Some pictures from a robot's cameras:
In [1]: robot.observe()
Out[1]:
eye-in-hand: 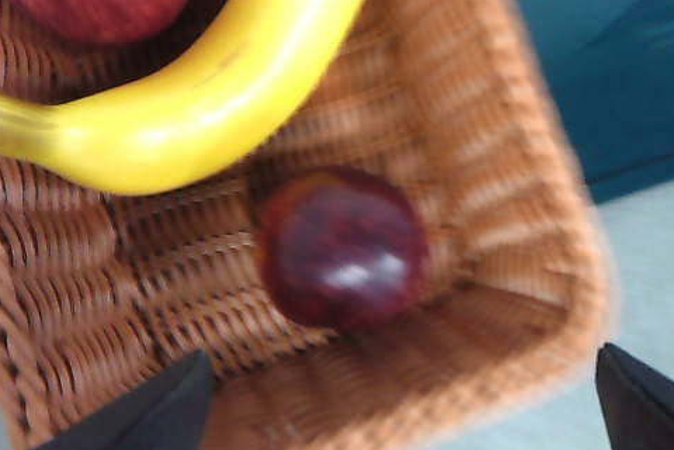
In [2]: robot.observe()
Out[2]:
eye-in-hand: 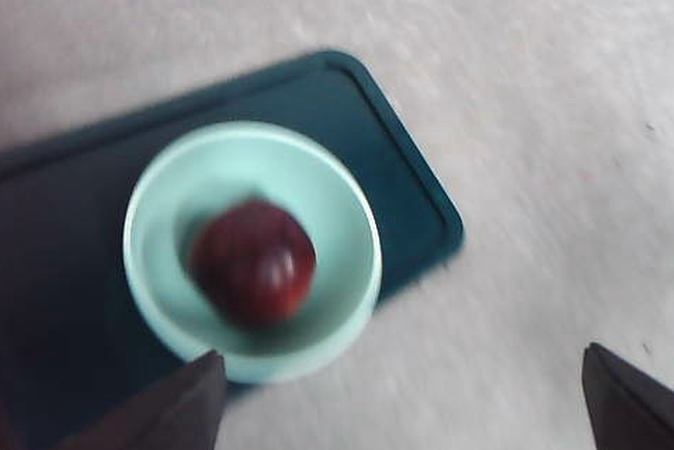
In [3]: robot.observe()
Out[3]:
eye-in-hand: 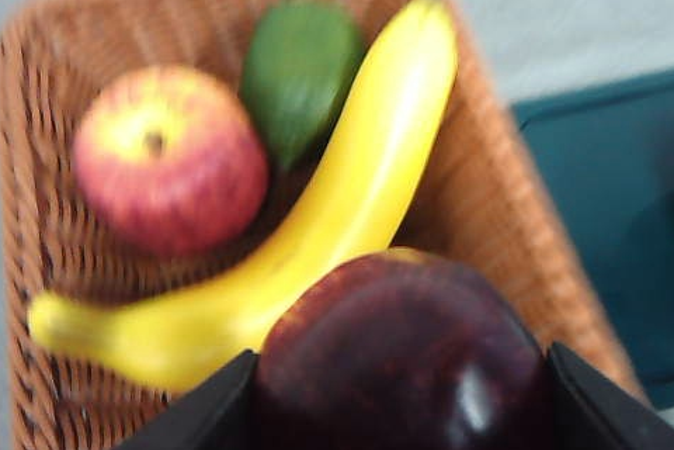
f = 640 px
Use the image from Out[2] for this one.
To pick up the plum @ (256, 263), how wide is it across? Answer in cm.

About 6 centimeters, judging by the image.

